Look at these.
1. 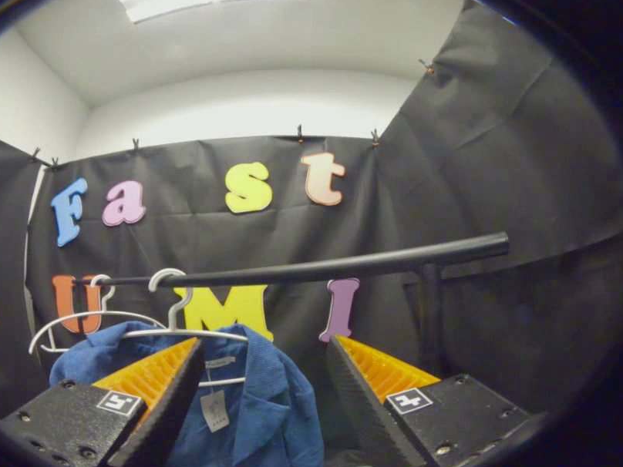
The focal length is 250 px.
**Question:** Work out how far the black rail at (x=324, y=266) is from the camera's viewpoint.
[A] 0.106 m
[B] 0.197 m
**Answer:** [B]

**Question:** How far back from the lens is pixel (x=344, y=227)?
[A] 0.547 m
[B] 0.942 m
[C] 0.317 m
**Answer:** [B]

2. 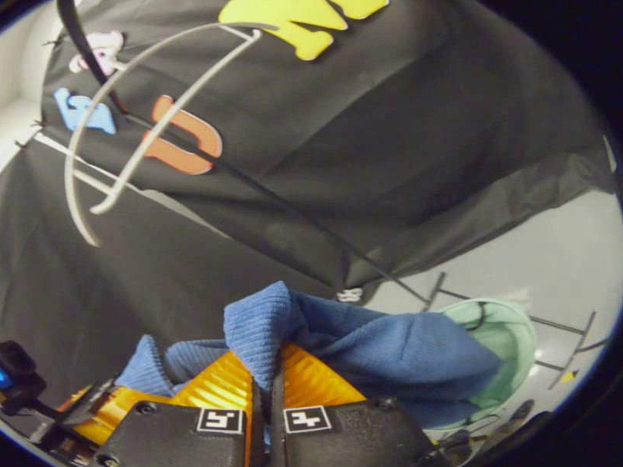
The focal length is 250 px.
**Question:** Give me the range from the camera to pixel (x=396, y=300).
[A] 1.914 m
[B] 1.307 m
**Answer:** [B]

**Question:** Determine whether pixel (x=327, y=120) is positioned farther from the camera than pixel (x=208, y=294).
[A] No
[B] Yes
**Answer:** [A]

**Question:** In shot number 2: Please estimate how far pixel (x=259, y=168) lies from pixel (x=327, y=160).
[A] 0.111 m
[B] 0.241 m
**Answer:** [B]

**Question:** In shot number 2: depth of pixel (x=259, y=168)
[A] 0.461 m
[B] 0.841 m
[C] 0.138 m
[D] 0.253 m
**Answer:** [B]

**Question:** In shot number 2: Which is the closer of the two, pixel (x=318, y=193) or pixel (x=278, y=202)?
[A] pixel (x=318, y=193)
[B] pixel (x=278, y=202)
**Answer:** [B]

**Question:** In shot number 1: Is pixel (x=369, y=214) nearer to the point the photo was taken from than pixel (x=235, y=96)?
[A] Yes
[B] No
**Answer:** [A]

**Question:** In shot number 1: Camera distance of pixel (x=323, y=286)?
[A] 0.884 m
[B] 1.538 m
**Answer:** [A]

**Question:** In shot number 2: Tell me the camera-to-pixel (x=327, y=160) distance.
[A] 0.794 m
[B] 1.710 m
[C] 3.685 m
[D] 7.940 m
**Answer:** [A]

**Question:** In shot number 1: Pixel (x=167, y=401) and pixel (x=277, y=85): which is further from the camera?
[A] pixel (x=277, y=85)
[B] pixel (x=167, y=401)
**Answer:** [A]

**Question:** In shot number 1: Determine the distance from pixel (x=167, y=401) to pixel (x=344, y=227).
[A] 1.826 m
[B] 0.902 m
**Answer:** [B]

